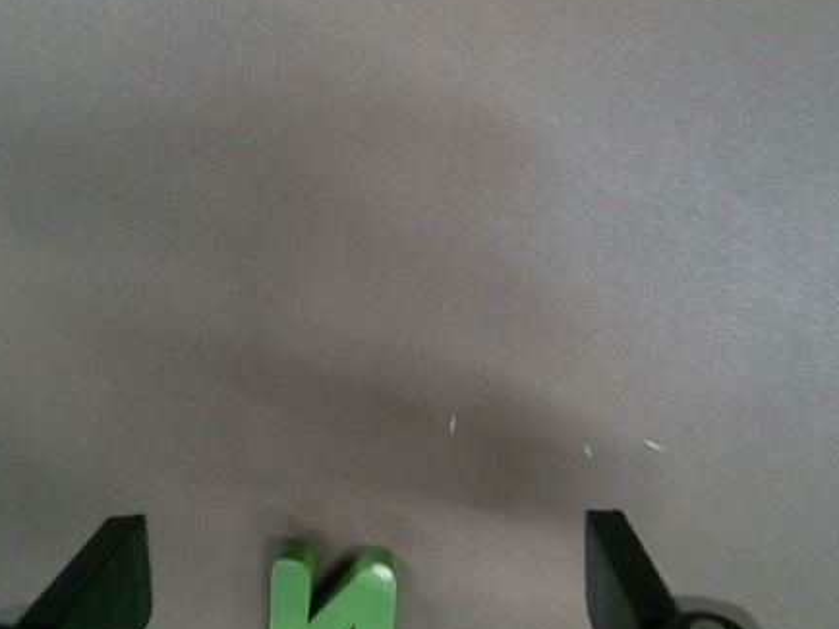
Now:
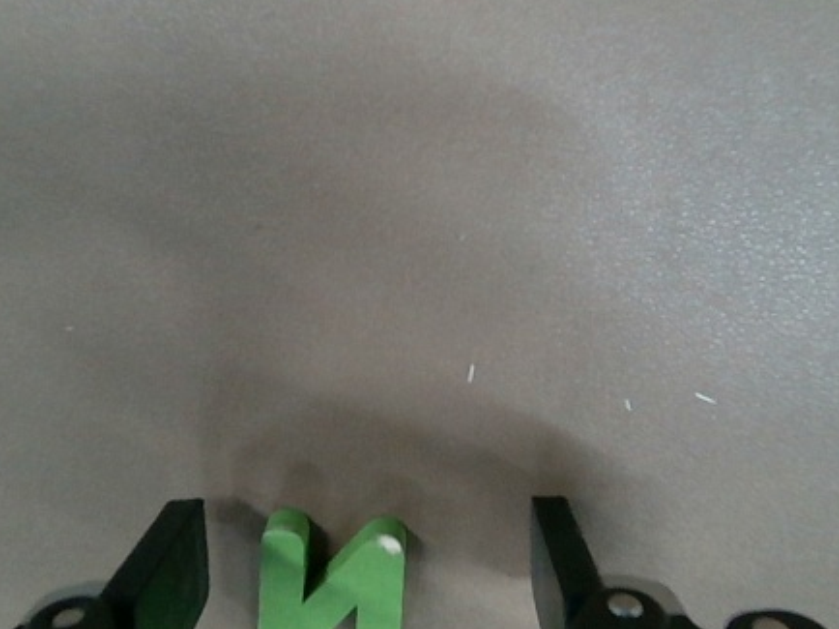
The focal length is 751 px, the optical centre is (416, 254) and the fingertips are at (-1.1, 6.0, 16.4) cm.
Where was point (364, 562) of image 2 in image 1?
[361, 588]
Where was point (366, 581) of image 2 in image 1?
[363, 605]
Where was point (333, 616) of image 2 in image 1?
out of view
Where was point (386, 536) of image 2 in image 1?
[381, 565]
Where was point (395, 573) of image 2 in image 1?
[388, 598]
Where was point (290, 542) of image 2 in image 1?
[297, 570]
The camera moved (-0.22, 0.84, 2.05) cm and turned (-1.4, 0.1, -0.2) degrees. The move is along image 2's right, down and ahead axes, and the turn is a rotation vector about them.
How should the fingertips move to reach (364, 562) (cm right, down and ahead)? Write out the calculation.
Same point in image 1: (361, 588)
Lens distortion: small
Without the rotation = (361, 588) rotated by (1.4, -0.1, 0.2) degrees = (359, 566)
Disparity in x = 359 - 364 = -5 px, too small to triangulate
Depth ≈ 14.8 cm
Right of the camera = (x - centre x) · depth / focal length = (364 - 416) · 14.8 / 751 = -1.0 cm
Down from the camera = (y - centre y) · depth / focal length = (562 - 254) · 14.8 / 751 = 6.1 cm
From the fingertips = (right, down, depth) - fingertips = (-1.0, 6.1, 14.8) - (-1.1, 6.0, 16.4) = (0.1, 0.1, -1.6) cm
Between the fingers? yes
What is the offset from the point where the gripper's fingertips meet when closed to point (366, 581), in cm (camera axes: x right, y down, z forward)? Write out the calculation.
Same point in image 1: (363, 605)
Lens distortion: small
Without the rotation = (363, 605) rotated by (1.4, -0.1, 0.2) degrees = (361, 583)
Disparity in x = 361 - 366 = -5 px, too small to triangulate
Depth ≈ 14.9 cm
Right of the camera = (x - centre x) · depth / focal length = (366 - 416) · 14.9 / 751 = -1.0 cm
Down from the camera = (y - centre y) · depth / focal length = (581 - 254) · 14.9 / 751 = 6.5 cm
From the fingertips = (right, down, depth) - fingertips = (-1.0, 6.5, 14.9) - (-1.1, 6.0, 16.4) = (0.1, 0.5, -1.5) cm
Between the fingers? yes
